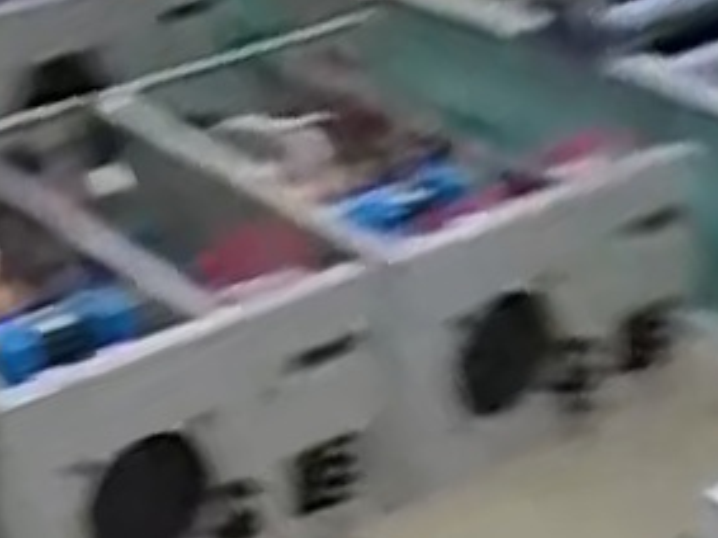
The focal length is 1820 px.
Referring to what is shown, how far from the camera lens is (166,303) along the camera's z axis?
3.518ft

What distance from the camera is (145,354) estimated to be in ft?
3.316

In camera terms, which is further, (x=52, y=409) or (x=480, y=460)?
(x=480, y=460)

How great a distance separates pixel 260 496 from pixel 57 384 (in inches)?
6.01

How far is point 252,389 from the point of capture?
1.037 metres

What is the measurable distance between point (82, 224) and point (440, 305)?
0.837 feet

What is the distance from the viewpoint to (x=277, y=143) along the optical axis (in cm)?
133.0

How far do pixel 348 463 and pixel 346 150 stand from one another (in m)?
0.269

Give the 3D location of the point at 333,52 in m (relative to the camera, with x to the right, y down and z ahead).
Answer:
(-0.021, -0.174, 1.466)

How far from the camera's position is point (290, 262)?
1.116 meters

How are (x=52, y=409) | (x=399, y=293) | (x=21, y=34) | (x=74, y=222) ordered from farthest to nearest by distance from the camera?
1. (x=21, y=34)
2. (x=74, y=222)
3. (x=399, y=293)
4. (x=52, y=409)

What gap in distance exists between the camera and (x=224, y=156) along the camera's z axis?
1341 mm

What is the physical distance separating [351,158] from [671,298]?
0.242 meters

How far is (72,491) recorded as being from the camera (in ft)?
3.298

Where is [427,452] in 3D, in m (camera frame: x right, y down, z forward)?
(0.043, 0.117, 1.168)

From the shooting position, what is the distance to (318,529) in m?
1.136

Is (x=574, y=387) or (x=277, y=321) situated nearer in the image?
(x=277, y=321)

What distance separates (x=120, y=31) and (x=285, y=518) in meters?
0.608

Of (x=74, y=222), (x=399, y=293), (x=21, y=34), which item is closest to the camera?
(x=399, y=293)

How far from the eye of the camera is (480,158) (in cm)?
126.1

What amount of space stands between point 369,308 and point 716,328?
0.388 m

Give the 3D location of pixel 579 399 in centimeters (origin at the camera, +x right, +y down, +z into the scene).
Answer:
(14.3, 8.6, 120.9)

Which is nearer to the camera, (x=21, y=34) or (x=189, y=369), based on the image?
(x=189, y=369)
